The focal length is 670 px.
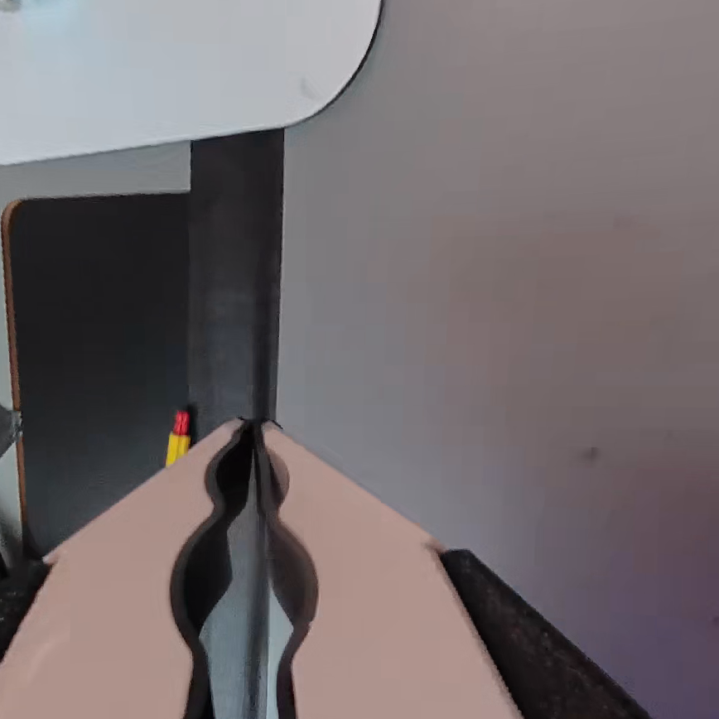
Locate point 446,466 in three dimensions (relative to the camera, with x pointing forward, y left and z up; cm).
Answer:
(20.5, -2.5, -3.4)

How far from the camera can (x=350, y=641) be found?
0.077 m

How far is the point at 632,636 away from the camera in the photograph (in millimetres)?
189

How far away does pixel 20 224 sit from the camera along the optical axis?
0.252 m

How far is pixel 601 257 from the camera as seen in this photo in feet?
0.627

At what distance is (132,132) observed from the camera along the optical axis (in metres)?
0.230

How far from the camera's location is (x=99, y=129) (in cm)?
23.3

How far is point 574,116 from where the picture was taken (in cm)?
19.3

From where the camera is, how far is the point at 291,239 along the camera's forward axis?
0.715 feet

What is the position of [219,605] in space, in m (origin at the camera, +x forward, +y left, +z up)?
(0.232, 0.053, -0.092)

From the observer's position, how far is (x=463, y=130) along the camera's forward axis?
201 millimetres
